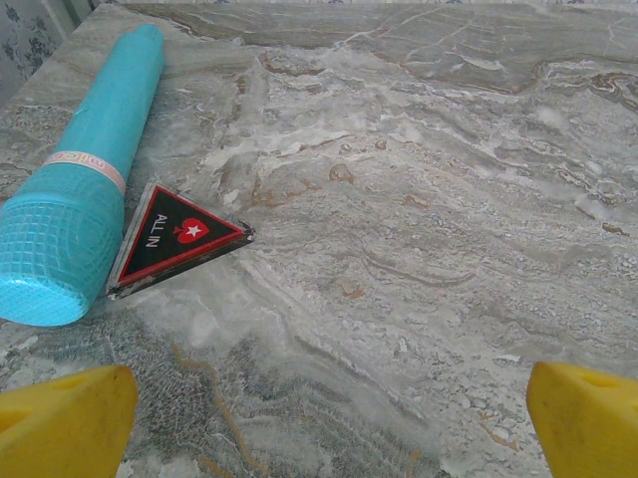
The distance between the lens and the black-and-red triangular card is 19 cm.
The side of the gripper that the turquoise tube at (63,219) is on is the left.
The side offset from the fingertips to the black-and-red triangular card works out to 7 cm left.
In my own camera frame, to point at the turquoise tube I have to go up.
The forward offset of the turquoise tube from the gripper's fingertips along the gripper's pointing direction is 7 cm.
